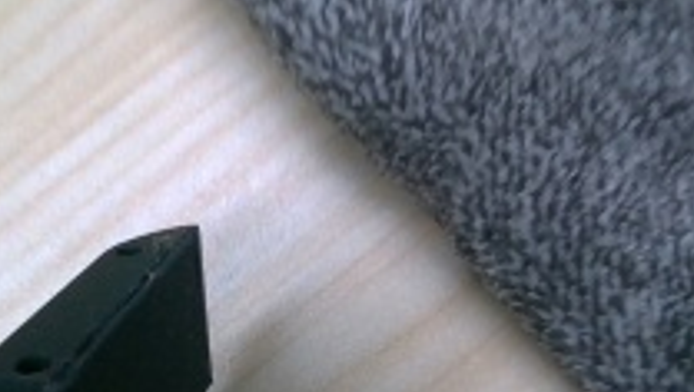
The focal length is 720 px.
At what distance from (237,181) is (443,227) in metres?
0.036

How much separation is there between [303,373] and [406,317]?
18 millimetres

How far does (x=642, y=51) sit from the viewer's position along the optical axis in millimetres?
104

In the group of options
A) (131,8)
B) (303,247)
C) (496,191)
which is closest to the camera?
(496,191)

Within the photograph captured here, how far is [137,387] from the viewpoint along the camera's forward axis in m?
0.076

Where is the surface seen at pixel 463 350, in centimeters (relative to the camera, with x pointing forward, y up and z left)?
(10.7, -2.3, -1.8)

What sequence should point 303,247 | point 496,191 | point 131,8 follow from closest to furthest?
1. point 496,191
2. point 303,247
3. point 131,8

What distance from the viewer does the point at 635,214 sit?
3.70 inches

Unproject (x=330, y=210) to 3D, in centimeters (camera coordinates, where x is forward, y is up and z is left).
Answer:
(11.8, -0.3, 0.2)

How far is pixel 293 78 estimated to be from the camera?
5.02 inches

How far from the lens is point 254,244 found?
118 mm

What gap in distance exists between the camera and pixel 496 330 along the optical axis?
10.8cm

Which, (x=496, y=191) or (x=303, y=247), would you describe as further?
(x=303, y=247)

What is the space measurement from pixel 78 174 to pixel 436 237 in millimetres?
61

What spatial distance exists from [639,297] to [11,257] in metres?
0.097

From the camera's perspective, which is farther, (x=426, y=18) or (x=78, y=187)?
(x=78, y=187)

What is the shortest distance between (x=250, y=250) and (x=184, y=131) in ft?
0.082

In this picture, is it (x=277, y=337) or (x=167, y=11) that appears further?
(x=167, y=11)

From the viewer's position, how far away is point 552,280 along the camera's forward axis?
94 mm

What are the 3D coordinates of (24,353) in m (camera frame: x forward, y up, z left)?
(0.067, -0.014, 0.029)

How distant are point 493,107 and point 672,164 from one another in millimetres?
26

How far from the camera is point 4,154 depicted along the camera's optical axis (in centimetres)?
12.9

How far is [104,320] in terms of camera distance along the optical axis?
0.072 m
